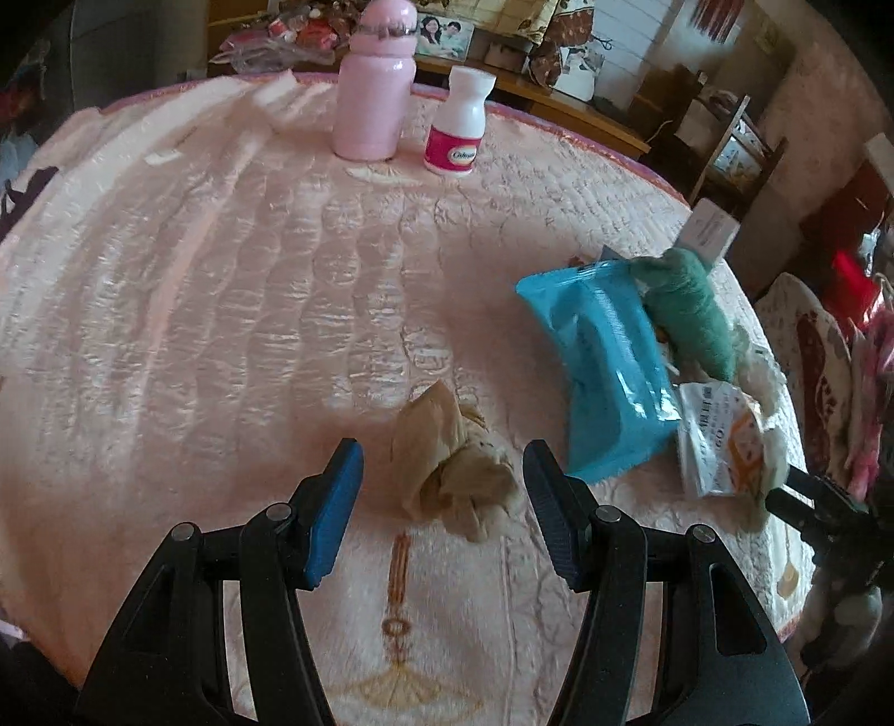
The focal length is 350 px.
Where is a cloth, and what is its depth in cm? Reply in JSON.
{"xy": [454, 477], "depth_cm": 11.5}
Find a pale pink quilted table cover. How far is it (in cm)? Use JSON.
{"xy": [222, 298], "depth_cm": 16.7}
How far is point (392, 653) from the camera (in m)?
0.104
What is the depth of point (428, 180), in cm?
27.6
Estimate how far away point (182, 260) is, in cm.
17.2
